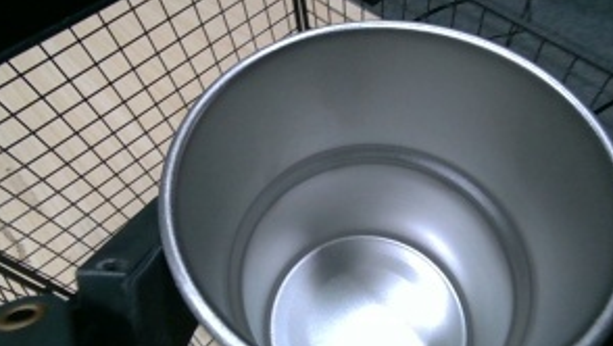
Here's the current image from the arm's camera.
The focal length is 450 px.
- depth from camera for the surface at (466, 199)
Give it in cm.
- Roughly 10.5 cm from the viewpoint.
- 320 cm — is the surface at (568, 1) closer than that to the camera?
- Yes.
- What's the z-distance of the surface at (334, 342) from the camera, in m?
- 0.111 m or so.
